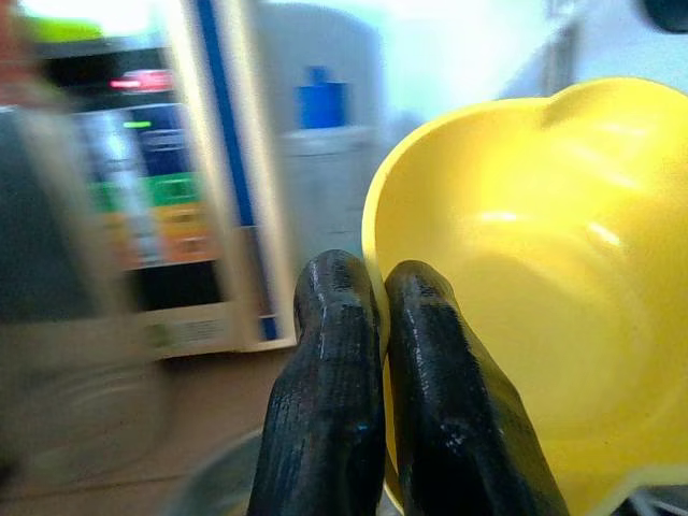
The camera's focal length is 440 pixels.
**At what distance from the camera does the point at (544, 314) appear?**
14.5 cm

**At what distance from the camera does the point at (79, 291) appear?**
24.6 cm

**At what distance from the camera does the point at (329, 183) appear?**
27.0 cm

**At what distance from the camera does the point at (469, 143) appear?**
14.4 cm

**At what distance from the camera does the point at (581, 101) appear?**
14.6 cm

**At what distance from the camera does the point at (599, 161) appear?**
15.4 cm

